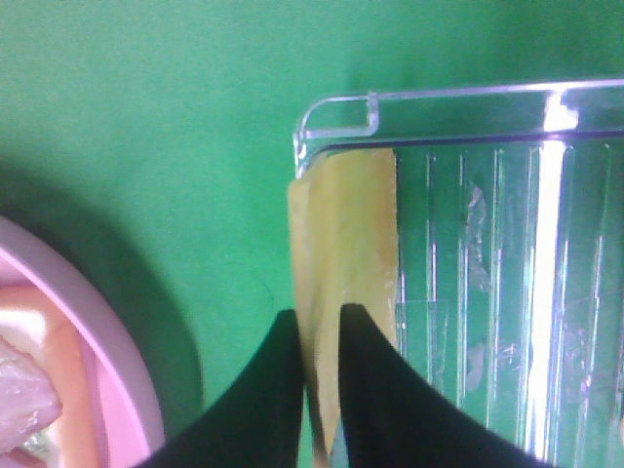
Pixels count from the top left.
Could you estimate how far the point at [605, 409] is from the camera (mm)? 187 millimetres.
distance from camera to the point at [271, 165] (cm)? 18.1 centimetres.
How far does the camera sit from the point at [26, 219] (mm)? 199 millimetres.
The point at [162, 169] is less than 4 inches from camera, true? No.
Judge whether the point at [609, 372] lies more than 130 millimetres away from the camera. Yes.
